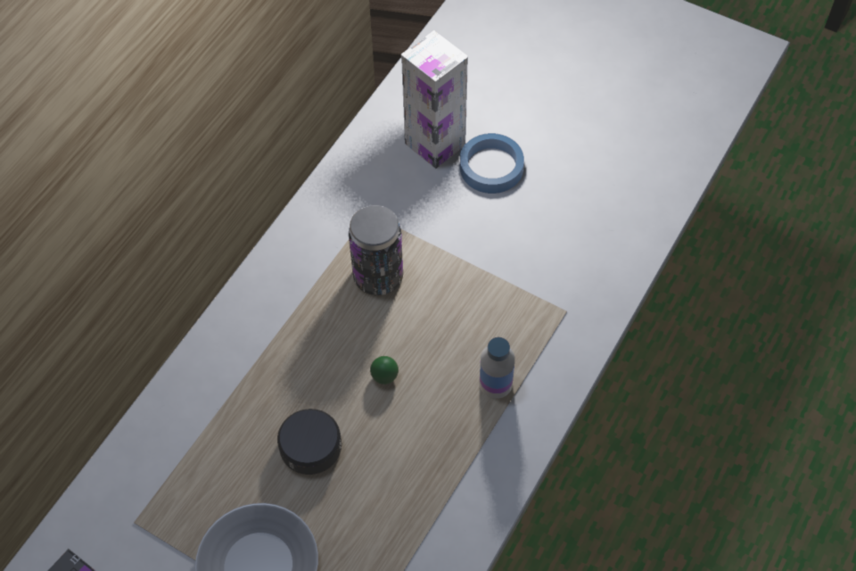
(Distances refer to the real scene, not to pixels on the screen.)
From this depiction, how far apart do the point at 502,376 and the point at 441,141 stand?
1.361 ft

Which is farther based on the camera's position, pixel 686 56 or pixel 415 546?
pixel 686 56

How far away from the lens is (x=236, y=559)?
1.642 meters

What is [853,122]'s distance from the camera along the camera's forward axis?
10.220 feet

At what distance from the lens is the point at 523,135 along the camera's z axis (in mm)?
2010

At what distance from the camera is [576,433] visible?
2.685 meters

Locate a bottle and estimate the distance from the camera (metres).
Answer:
(497, 368), 1.698 metres

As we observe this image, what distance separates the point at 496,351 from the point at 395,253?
213 mm

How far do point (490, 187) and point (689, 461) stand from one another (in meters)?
0.986

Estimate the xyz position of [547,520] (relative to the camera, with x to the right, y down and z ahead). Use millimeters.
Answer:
(244, 478, 2583)

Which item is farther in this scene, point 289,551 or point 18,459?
point 18,459

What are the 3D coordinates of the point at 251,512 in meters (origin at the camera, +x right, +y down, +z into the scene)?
(-0.231, 0.297, 1.662)

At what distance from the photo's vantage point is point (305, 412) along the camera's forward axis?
1717 mm

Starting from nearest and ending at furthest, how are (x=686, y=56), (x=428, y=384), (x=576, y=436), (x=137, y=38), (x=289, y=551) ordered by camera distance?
(x=289, y=551), (x=428, y=384), (x=137, y=38), (x=686, y=56), (x=576, y=436)

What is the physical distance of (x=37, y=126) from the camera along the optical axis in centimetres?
180.9

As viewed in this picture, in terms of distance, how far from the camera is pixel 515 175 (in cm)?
193.9

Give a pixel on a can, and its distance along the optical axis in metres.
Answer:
(309, 442), 1.694 metres

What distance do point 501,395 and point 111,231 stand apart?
0.762 m

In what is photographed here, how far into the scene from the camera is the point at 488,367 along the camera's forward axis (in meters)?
1.702
